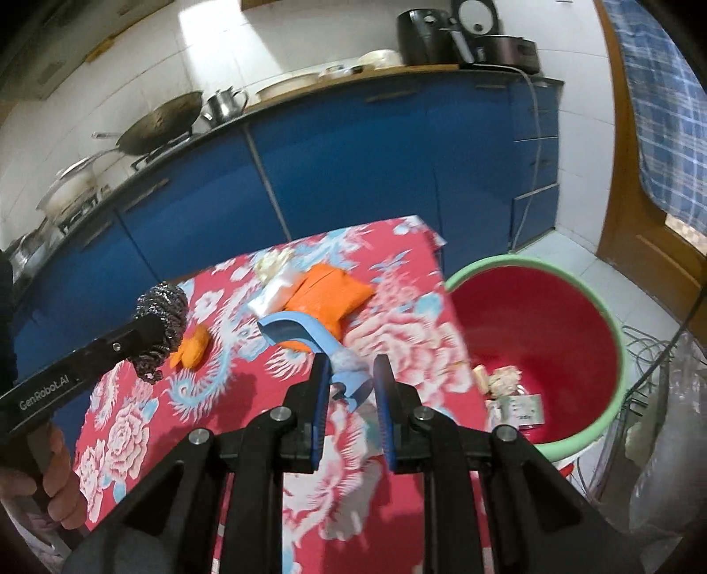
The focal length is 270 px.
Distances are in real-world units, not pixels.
distance from the spot at pixel 451,233 to the spot at pixel 342,370 is roughly 35 inches
Comparing the spot at pixel 260,445 with the spot at pixel 451,233, the object at greater depth is the spot at pixel 451,233.
The spot at pixel 474,243 is farther from the camera than the spot at pixel 448,77 by 16 inches.
The camera is separated from the spot at pixel 395,128 by 24 inches.
Measured from the camera, the closer of the spot at pixel 508,170 and the spot at pixel 342,370 is the spot at pixel 342,370.
